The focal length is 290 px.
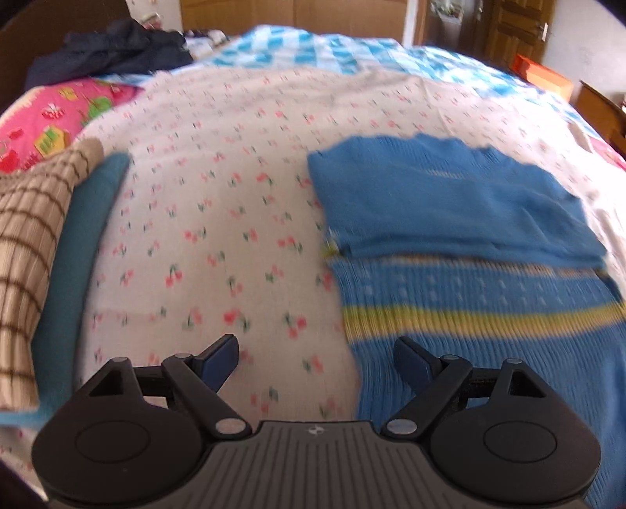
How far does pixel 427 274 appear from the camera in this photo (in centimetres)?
20.0

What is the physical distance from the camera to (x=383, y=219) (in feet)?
0.709

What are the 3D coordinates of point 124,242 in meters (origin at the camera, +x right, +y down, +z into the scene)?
(-0.171, -0.025, 0.221)

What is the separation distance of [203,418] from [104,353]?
0.155 meters

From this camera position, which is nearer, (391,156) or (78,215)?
(78,215)

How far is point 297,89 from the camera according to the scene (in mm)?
429

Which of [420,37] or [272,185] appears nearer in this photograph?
[272,185]

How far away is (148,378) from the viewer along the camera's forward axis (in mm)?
83

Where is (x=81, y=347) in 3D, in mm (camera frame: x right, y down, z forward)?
(-179, 59, 165)

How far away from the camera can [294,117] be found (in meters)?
0.356

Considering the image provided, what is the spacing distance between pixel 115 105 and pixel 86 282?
0.469 meters

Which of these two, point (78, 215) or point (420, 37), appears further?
point (420, 37)

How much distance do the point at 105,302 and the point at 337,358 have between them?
18.1 centimetres

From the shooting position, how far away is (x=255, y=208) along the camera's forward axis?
0.799ft

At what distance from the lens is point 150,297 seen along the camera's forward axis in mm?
185

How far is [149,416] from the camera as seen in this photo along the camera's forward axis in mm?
56

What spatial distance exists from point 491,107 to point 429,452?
0.566 m

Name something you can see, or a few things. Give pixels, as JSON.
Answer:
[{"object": "checked beige garment", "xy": [27, 243]}]
